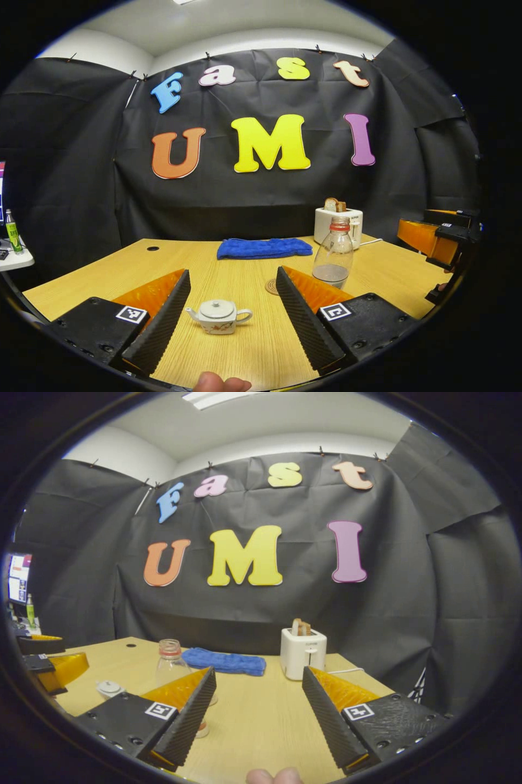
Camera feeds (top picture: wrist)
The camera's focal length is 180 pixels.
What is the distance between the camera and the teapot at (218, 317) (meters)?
0.173 m
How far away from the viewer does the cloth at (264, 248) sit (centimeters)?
57.3 cm
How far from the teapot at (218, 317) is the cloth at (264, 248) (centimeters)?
40.5 cm
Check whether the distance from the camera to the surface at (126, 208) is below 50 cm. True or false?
False
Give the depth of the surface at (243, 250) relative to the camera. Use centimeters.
55.7 cm
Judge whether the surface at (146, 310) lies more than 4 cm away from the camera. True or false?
True
